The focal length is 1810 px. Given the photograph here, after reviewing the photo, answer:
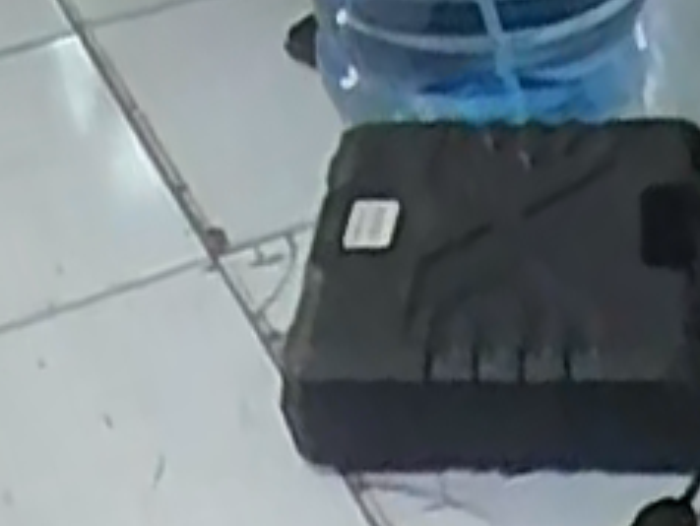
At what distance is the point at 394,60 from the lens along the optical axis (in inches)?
55.18

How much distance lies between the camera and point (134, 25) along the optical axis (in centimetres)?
157.7

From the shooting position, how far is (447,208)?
1.155 meters

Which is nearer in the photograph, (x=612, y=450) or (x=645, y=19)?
(x=612, y=450)

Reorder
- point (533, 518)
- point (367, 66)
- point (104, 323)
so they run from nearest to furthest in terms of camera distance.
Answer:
point (533, 518) → point (104, 323) → point (367, 66)

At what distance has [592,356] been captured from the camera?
108.2 centimetres

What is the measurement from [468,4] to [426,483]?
0.413m

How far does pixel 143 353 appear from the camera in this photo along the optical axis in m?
1.192

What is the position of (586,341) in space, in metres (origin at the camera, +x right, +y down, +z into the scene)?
(0.142, 0.047, 1.086)

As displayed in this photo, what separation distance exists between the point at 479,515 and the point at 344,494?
8.4 centimetres

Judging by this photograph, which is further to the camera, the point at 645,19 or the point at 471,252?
the point at 645,19

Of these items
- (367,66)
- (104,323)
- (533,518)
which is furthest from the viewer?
(367,66)

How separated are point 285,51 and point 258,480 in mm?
526

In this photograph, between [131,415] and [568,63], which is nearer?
[131,415]

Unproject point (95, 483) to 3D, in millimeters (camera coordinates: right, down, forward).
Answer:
(-154, 133, 1120)

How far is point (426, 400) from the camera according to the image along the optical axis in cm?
107.4

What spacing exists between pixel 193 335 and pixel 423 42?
0.978ft

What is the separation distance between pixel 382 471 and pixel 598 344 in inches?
5.91

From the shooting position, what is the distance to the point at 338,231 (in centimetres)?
117.5

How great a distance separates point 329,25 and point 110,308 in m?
0.320

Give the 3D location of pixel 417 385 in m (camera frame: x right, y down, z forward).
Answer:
(0.040, 0.072, 1.071)

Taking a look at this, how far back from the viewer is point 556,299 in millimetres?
1098

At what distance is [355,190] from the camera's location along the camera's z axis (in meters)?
1.196
